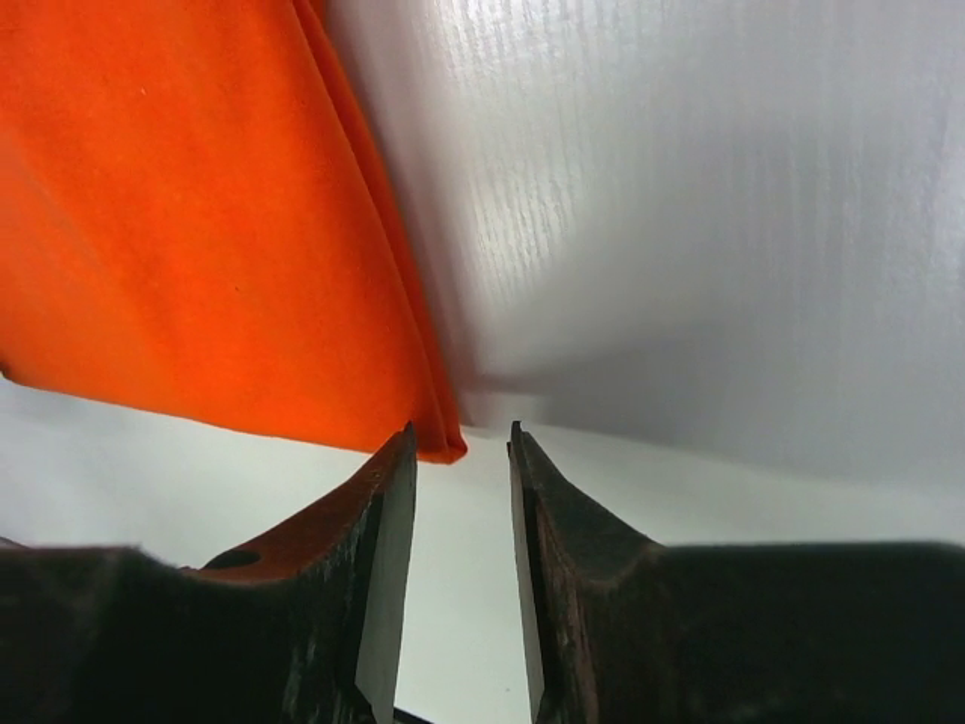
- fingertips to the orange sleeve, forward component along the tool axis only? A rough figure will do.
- 4 centimeters
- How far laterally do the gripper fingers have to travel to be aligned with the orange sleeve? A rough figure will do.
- left 7 centimeters
